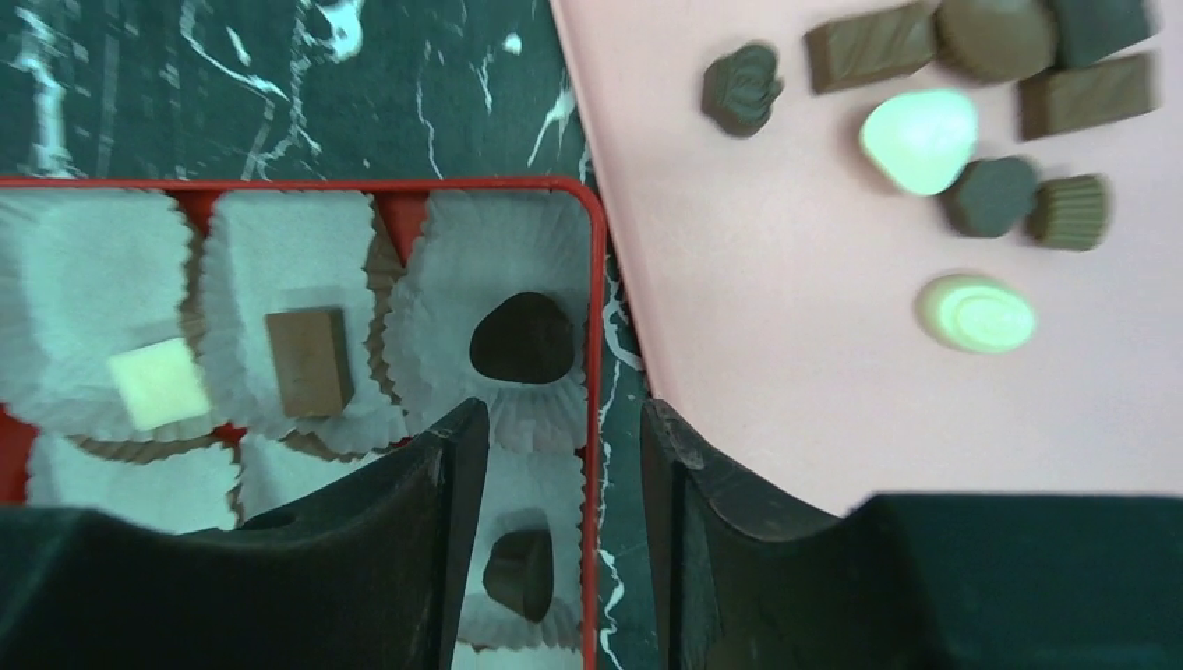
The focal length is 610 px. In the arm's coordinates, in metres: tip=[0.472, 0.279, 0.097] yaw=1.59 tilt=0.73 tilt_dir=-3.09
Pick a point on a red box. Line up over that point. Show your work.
Red box: pixel (401, 196)
Where the gripper would land: (571, 372)
Gap right in the image ≈ -0.054 m
Gap up in the image ≈ 0.057 m
Image right, in the arm's axes = (cos(yaw), sin(yaw)) = (cos(1.59), sin(1.59)) = (-0.019, 1.000)
Image up, in the arm's axes = (-sin(yaw), cos(yaw)) = (-1.000, -0.019)
Move = gap right × image right + gap up × image up = -0.054 × (-0.019, 1.000) + 0.057 × (-1.000, -0.019) = (-0.056, -0.055) m
Goal = tip + move = (0.472, 0.279) + (-0.056, -0.055) = (0.416, 0.224) m
Distance to move = √((-0.056)² + (-0.055)²) = 0.078 m
Lined up already (within 0.02 m)? 0.078 ≥ 0.02, so no
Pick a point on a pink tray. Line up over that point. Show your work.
Pink tray: pixel (781, 257)
Where the gripper would land: (571, 372)
Gap right in the image ≈ 0.074 m
Gap up in the image ≈ 0.037 m
Image right, in the arm's axes = (cos(yaw), sin(yaw)) = (cos(1.59), sin(1.59)) = (-0.019, 1.000)
Image up, in the arm's axes = (-sin(yaw), cos(yaw)) = (-1.000, -0.019)
Move = gap right × image right + gap up × image up = 0.074 × (-0.019, 1.000) + 0.037 × (-1.000, -0.019) = (-0.038, 0.073) m
Goal = tip + move = (0.472, 0.279) + (-0.038, 0.073) = (0.434, 0.352) m
Distance to move = √((-0.038)² + 0.073²) = 0.082 m
Lined up already (within 0.02 m)? 0.082 ≥ 0.02, so no
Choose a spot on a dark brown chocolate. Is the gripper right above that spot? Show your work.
Dark brown chocolate: pixel (872, 48)
Where the gripper would land: (571, 372)
Gap right in the image ≈ 0.095 m
Gap up in the image ≈ 0.101 m
Image right, in the arm's axes = (cos(yaw), sin(yaw)) = (cos(1.59), sin(1.59)) = (-0.019, 1.000)
Image up, in the arm's axes = (-sin(yaw), cos(yaw)) = (-1.000, -0.019)
Move = gap right × image right + gap up × image up = 0.095 × (-0.019, 1.000) + 0.101 × (-1.000, -0.019) = (-0.103, 0.093) m
Goal = tip + move = (0.472, 0.279) + (-0.103, 0.093) = (0.369, 0.372) m
Distance to move = √((-0.103)² + 0.093²) = 0.139 m
Lined up (within 0.02 m)? 0.139 ≥ 0.02, so no
